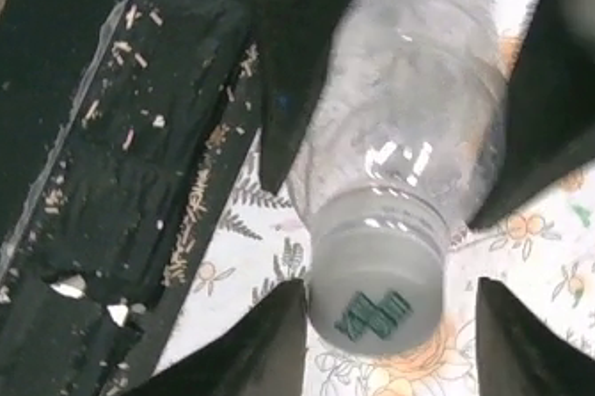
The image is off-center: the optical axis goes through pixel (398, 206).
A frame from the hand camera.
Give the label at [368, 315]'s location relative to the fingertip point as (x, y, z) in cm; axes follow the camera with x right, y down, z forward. (-0.5, 0.4, -0.2)
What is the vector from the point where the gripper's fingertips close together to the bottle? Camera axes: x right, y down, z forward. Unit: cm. (0.1, -2.9, 1.5)
